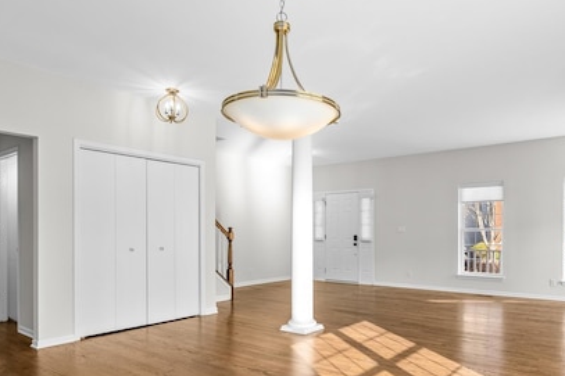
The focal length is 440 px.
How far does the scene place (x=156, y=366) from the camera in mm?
3804

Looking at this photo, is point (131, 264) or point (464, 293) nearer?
point (131, 264)

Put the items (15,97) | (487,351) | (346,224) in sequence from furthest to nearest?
(346,224) > (15,97) > (487,351)

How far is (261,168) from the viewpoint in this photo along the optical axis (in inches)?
386

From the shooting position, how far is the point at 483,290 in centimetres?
765

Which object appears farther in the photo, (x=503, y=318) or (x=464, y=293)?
(x=464, y=293)

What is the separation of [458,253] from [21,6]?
24.3 ft

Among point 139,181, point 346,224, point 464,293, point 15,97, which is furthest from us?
point 346,224

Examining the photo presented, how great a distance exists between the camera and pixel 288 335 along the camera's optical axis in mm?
4847

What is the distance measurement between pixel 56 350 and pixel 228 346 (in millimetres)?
1676

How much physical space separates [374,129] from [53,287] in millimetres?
4786

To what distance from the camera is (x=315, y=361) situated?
150 inches

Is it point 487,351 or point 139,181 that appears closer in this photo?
point 487,351

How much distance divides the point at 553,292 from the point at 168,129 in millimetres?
6615

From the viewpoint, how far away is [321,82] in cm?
490

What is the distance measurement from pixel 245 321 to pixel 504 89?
13.9ft

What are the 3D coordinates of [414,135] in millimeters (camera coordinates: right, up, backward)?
(2208, 864, -7183)

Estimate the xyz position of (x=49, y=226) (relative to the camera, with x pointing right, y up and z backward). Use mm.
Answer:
(-2361, -421, -4748)

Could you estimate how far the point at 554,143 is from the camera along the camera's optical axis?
280 inches

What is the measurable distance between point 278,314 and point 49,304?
9.08ft

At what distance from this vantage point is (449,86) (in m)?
4.85

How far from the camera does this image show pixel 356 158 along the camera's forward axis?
9.51 metres

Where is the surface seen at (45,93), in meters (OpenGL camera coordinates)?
(-2.38, 0.93, -4.85)
